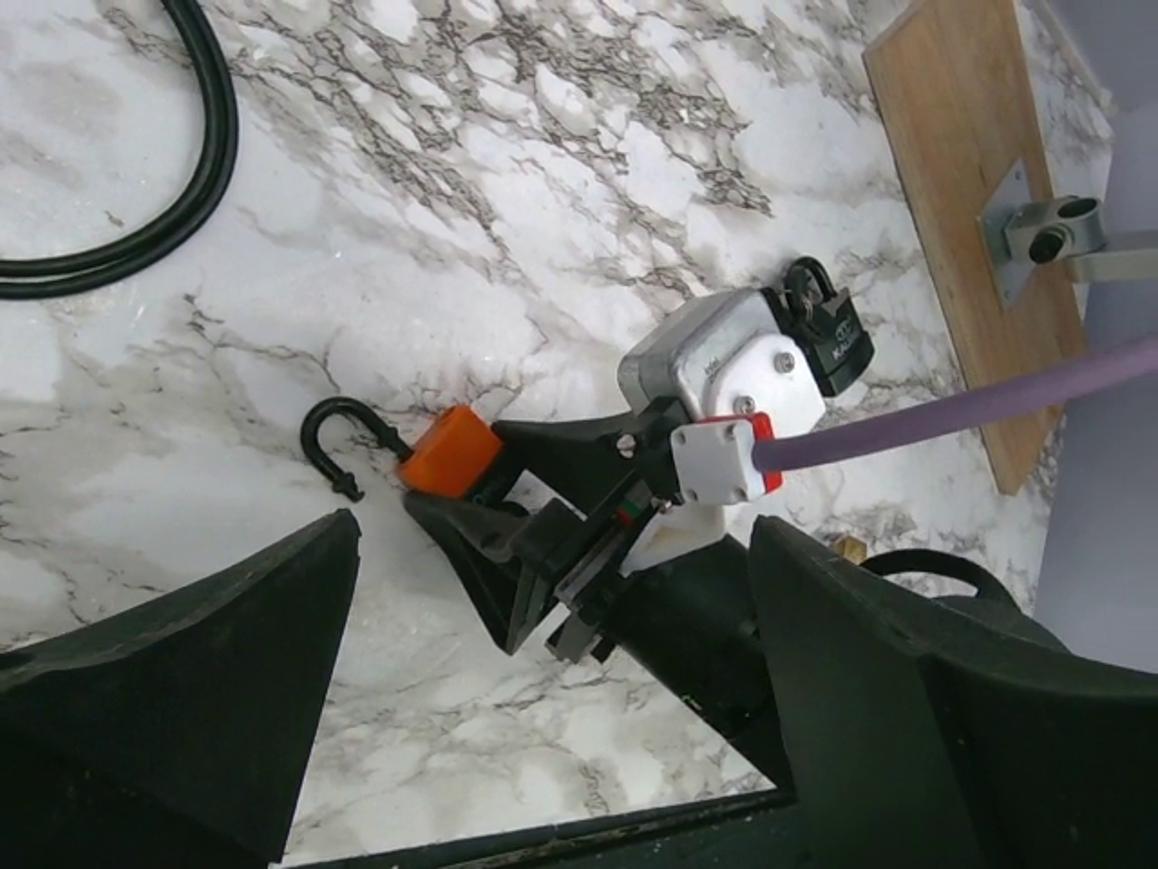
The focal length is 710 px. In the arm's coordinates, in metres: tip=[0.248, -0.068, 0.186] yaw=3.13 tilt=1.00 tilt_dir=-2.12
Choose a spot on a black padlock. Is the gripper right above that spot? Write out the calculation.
Black padlock: pixel (818, 317)
Spot straight below the gripper: (303, 468)
Offset right in the image: about 0.306 m
Offset up in the image: about 0.077 m
Image right, in the arm's axes = (cos(yaw), sin(yaw)) = (cos(3.13), sin(3.13)) = (-1.000, 0.012)
Image up, in the arm's axes = (-sin(yaw), cos(yaw)) = (-0.012, -1.000)
Move = offset right * image right + offset up * image up = 0.306 * (-1.000, 0.012) + 0.077 * (-0.012, -1.000) = (-0.307, -0.073) m
Target = tip + move = (0.248, -0.068) + (-0.307, -0.073) = (-0.059, -0.141) m
Length of the move = sqrt((-0.307)^2 + (-0.073)^2) = 0.316 m
Lined up (within 0.02 m)? 0.316 >= 0.02, so no
